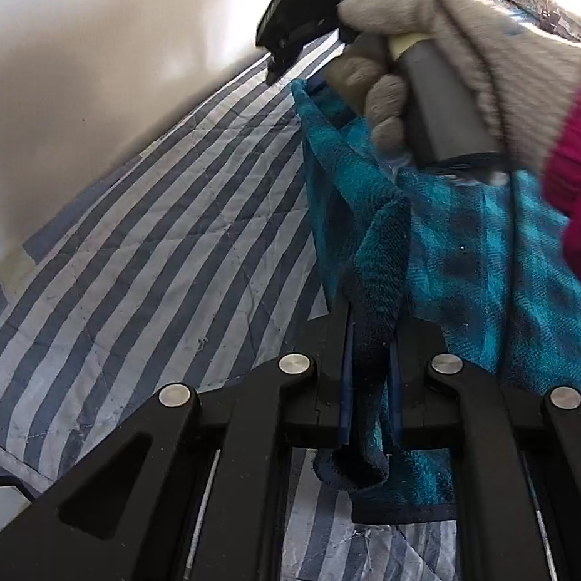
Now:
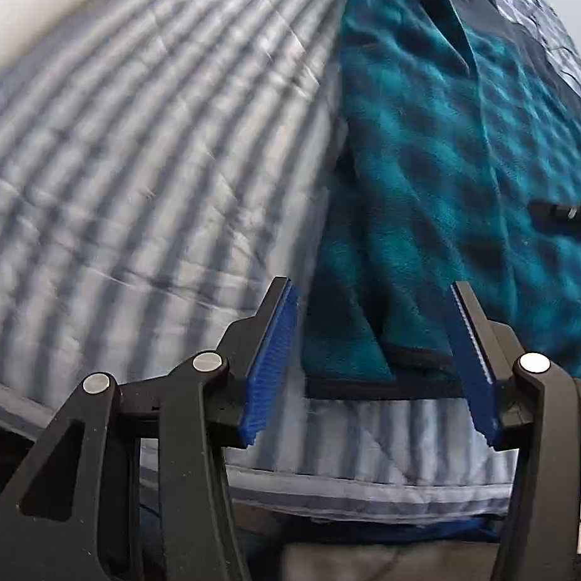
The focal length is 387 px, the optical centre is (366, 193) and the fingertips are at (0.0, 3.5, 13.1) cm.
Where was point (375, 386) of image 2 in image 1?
[424, 510]
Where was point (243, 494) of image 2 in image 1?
out of view
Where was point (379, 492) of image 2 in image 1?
out of view
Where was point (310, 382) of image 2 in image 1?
[356, 509]
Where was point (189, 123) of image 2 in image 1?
[238, 270]
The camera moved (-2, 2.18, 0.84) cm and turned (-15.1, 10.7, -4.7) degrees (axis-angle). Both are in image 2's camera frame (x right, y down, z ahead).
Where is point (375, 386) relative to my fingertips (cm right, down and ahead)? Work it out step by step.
Match in image 1: (424, 510)
Lens distortion: too large to triangulate
Depth ≈ 15.6 cm
Right of the camera ≈ 0.4 cm
Down from the camera ≈ 8.5 cm
Offset = (right, down, depth) − fingertips = (0.4, 8.5, 15.6) − (0.0, 3.5, 13.1) = (0.4, 5.0, 2.5) cm
If I closed now, would that point be between the fingertips? no
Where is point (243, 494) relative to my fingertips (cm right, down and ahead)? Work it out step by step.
Match in image 1: out of view, so can't triangulate
Depth ≈ 12.5 cm
Right of the camera ≈ -5.4 cm
Down from the camera ≈ 13.3 cm
Offset = (right, down, depth) − fingertips = (-5.4, 13.3, 12.5) − (0.0, 3.5, 13.1) = (-5.4, 9.8, -0.6) cm
If I closed now, would that point be between the fingertips? no
